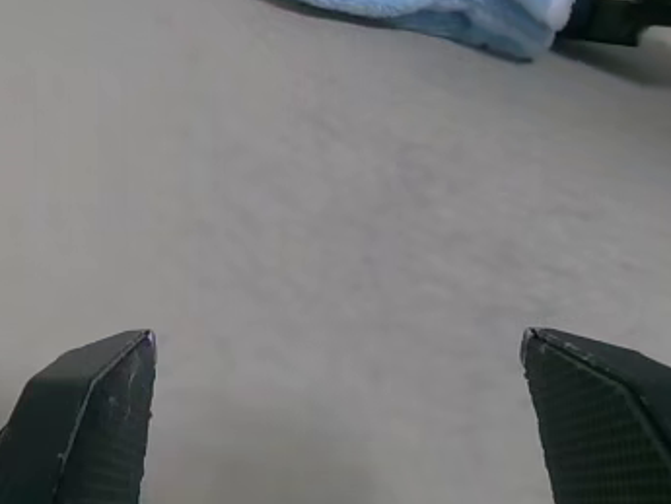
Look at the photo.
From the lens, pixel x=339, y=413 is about 16.3 cm away.
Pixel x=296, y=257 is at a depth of 20.3 cm.
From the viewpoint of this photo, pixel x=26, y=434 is 6.8 cm away.
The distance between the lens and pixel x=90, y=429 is 7.2 cm.
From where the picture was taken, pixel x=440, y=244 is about 22.3 cm away.
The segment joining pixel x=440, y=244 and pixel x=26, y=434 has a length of 16.7 cm.
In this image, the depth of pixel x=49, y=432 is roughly 6.8 cm.
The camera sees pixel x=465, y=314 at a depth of 20.1 cm.
